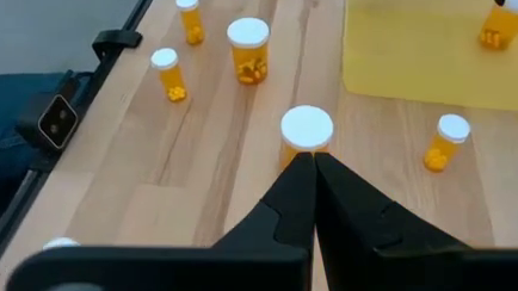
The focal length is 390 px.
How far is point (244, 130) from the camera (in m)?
0.413
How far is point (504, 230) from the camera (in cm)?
33.8
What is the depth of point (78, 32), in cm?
178.9
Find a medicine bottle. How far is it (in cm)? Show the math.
Pixel: (304, 123)
Opposite edges: (283, 137), (331, 137)
Size in pixels = 331 − 283 = 48 px
Physical size ≈ 4.1 cm
Depth = focal length × physical size / size in pixels = 390 × 4.1 / 48 = 33.3 cm
